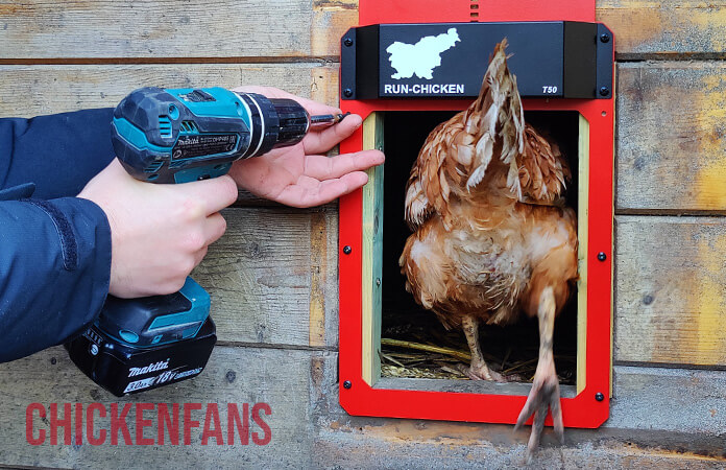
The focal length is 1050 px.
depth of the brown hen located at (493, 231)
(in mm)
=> 956mm, roughly.
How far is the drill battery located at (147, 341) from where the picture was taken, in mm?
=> 808mm from the camera.
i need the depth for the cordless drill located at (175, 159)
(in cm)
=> 76.8cm, roughly.
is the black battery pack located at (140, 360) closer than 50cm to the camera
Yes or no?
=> No.
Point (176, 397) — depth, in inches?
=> Its depth is about 38.8in.
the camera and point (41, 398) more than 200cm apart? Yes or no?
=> No.
